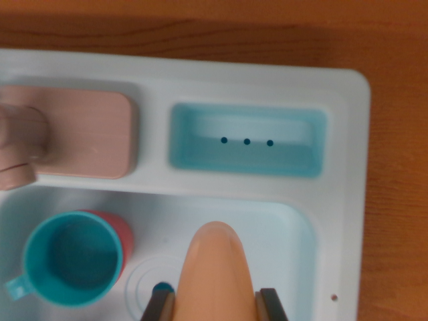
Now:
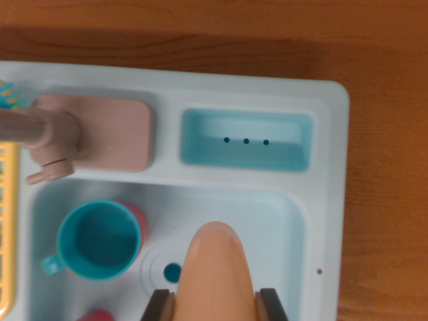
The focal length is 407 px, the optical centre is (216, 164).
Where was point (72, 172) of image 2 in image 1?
[35, 179]
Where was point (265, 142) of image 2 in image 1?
[269, 142]
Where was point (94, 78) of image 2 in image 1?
[66, 67]
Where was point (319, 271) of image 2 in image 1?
[333, 297]
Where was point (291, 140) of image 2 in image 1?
[300, 140]
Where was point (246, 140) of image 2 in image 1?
[247, 141]
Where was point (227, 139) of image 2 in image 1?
[224, 139]
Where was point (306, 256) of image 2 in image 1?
[318, 279]
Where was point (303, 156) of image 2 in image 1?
[313, 160]
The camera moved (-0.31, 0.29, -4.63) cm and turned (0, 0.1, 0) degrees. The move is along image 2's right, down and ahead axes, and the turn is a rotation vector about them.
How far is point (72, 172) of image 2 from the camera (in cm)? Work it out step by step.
In image 1: (35, 179)
Lens distortion: small
With the camera's turn undone = (35, 179) rotated by (0, -0.1, 0) degrees = (34, 179)
Shift in x = 34 - 72 = -38 px
Pixels from centre = 34 - 216 = -182 px
Depth = (focal length × move right - pixels from centre × move ahead) / shift = (407 × (-0.31) - (-182) × (-4.63)) / (-38) = (-126.17 - 842.66) / (-38) = -968.83 / (-38) = 25.5 cm
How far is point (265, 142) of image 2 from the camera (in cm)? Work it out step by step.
In image 1: (269, 142)
Lens distortion: small
With the camera's turn undone = (269, 142) rotated by (0, -0.1, 0) degrees = (268, 142)
Shift in x = 268 - 265 = 3 px, too small to triangulate
Depth by eye ≈ 33.1 cm
